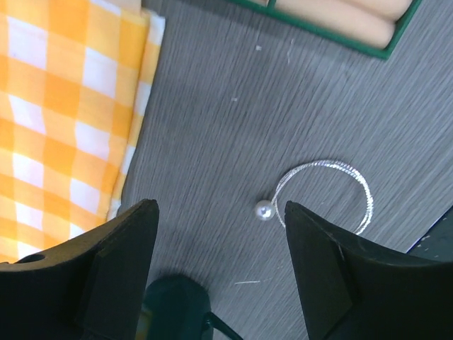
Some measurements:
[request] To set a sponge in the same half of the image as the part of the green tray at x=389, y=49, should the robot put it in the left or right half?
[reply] right
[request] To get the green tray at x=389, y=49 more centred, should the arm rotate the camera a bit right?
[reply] yes
